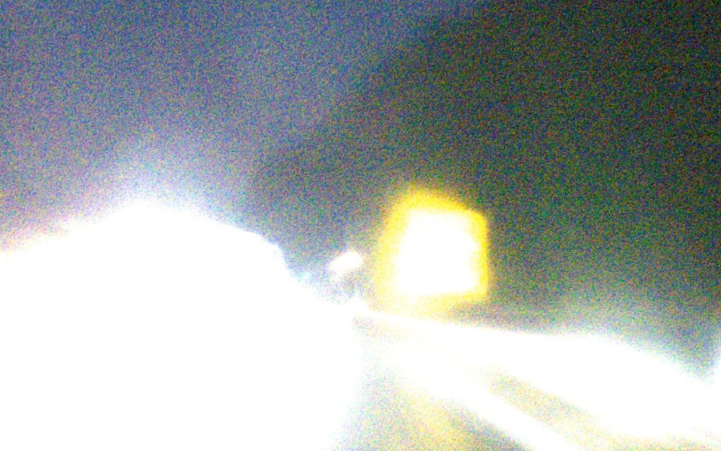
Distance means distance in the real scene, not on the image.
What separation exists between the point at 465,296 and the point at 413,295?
1.89 m

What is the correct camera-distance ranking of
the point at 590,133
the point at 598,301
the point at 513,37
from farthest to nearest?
the point at 513,37, the point at 590,133, the point at 598,301

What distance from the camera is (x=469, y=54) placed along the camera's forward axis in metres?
44.5

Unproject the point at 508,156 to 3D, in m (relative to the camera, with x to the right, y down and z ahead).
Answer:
(5.41, -2.40, 44.75)

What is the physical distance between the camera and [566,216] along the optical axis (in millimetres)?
35807

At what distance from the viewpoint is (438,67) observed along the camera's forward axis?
147 feet

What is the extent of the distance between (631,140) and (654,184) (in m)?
1.72

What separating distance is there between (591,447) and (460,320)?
33399mm

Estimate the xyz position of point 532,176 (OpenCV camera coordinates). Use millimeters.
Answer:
(6274, -1676, 44565)

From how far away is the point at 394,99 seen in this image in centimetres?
4478

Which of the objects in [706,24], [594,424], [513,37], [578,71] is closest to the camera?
[594,424]

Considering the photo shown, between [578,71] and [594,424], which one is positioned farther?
[578,71]

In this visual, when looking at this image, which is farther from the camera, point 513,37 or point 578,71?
point 513,37

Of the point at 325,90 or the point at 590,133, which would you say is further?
the point at 325,90

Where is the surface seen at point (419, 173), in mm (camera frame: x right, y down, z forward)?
(2155, -1794, 44961)

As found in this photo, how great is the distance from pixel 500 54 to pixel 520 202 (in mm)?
5138

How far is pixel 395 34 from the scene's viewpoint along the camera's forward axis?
146 ft

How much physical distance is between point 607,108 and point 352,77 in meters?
20.4

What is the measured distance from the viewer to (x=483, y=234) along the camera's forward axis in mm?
44897

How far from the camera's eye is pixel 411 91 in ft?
147

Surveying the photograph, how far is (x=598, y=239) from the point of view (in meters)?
29.5

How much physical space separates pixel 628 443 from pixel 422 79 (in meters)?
34.6

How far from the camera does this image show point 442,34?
44.6 metres
